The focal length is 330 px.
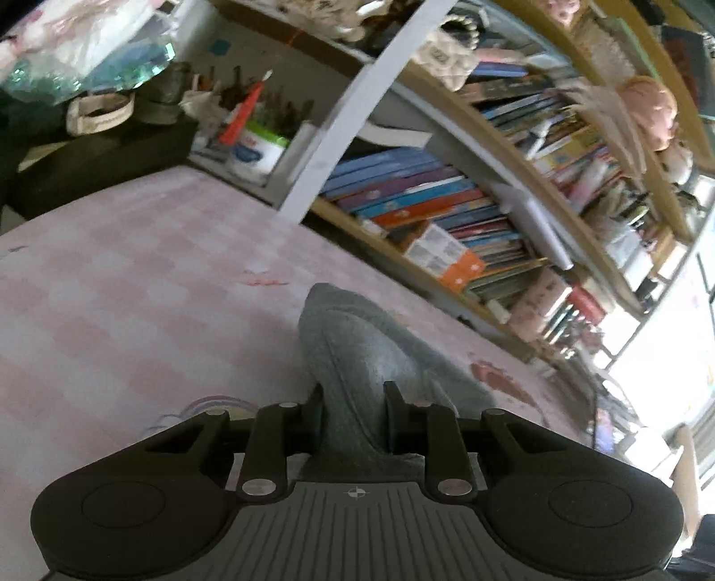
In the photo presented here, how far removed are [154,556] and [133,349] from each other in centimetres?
15.6

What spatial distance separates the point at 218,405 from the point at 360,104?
1.491 feet

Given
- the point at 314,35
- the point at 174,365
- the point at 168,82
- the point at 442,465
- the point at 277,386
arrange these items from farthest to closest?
the point at 314,35 → the point at 168,82 → the point at 277,386 → the point at 174,365 → the point at 442,465

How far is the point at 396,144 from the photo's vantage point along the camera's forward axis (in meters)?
0.511

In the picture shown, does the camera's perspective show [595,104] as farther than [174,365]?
Yes

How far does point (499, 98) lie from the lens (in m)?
0.508

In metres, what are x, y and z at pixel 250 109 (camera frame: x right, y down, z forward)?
(-0.172, -0.319, 0.446)

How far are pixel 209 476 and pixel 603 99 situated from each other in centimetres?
76.3

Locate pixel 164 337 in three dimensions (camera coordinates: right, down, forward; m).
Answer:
(-0.120, 0.017, 0.181)

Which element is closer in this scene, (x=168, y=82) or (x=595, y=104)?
(x=168, y=82)

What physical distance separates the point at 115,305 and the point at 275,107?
59.2 cm

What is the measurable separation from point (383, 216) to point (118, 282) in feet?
1.626

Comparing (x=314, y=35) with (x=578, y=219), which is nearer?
(x=314, y=35)

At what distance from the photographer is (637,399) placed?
1108 millimetres

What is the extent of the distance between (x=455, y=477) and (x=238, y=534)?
45 millimetres

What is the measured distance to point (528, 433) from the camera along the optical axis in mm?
76

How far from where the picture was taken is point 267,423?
0.084m

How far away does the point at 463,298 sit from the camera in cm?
64.2

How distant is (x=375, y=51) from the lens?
0.433 metres

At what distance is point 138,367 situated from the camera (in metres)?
0.153

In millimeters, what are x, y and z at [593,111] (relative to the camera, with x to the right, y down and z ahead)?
(487, -410, 470)

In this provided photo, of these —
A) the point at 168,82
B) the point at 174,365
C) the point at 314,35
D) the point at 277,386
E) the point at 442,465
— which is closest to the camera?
the point at 442,465

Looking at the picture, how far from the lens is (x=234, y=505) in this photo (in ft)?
0.177
